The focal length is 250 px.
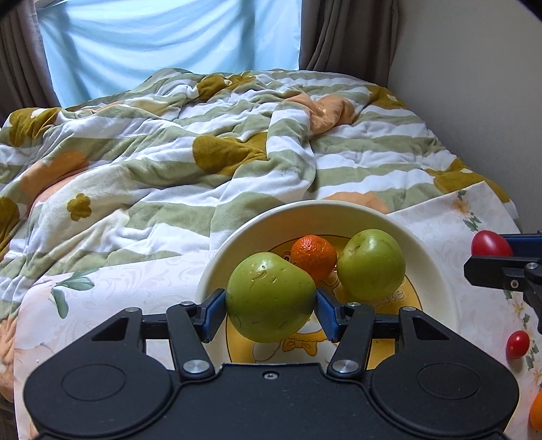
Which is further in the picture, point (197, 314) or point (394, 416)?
point (197, 314)

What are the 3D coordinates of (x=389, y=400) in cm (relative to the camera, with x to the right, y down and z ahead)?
(2.7, 3.8, 4.5)

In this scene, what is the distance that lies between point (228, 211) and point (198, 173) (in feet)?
0.563

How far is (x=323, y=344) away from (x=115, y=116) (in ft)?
2.444

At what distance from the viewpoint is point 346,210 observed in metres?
0.204

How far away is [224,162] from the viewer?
0.518 meters

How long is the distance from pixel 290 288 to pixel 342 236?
0.347 feet

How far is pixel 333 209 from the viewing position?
20.5 centimetres

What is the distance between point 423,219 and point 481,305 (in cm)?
12.1

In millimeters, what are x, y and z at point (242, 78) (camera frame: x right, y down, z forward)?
(-110, -595, 817)

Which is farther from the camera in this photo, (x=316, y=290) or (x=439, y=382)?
(x=316, y=290)

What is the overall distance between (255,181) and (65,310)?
351 millimetres

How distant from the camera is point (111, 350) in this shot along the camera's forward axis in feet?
0.197

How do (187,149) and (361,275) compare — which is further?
(187,149)

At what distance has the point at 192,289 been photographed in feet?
0.642

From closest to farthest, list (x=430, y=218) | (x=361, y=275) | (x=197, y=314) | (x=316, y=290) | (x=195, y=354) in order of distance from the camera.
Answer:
(x=195, y=354)
(x=197, y=314)
(x=316, y=290)
(x=361, y=275)
(x=430, y=218)

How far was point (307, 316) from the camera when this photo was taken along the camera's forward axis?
0.433 feet

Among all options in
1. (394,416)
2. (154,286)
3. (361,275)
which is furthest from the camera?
(154,286)

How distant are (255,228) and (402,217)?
179mm

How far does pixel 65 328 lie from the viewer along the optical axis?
163 millimetres

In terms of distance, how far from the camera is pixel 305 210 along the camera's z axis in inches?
8.01

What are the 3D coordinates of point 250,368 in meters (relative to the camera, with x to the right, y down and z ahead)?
(-0.006, 0.036, 0.062)

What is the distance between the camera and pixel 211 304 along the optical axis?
11.6 centimetres
